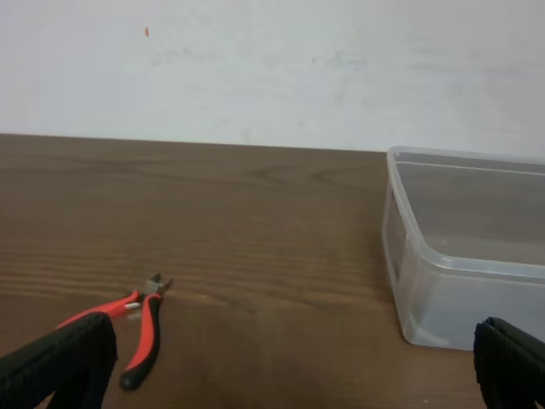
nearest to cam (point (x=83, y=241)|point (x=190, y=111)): point (x=83, y=241)
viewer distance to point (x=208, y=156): 22.9 inches
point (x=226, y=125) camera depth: 23.3 inches
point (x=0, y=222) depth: 16.6 inches
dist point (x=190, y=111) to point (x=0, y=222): 11.3 inches
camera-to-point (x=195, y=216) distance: 17.2 inches
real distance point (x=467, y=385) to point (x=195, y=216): 12.4 inches
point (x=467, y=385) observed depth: 10.1 inches
